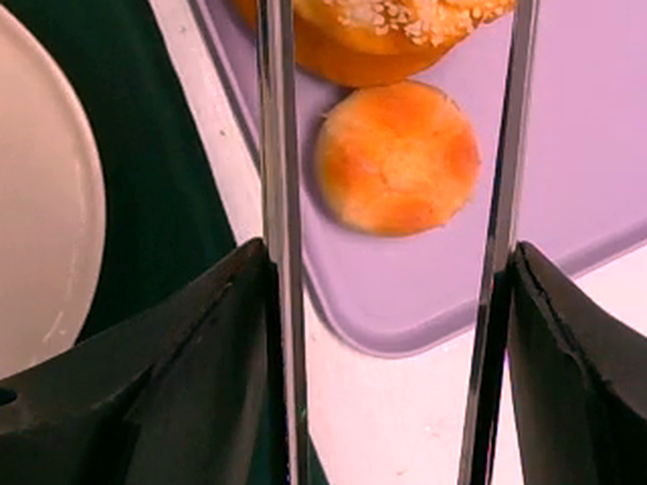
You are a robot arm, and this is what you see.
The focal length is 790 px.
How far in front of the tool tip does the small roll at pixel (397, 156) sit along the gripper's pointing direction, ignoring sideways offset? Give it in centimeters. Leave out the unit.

12.3

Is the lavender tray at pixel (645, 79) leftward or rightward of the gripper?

right

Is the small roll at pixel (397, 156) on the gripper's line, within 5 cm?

no

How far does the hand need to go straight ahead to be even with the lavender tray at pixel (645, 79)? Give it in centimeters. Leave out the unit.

19.9

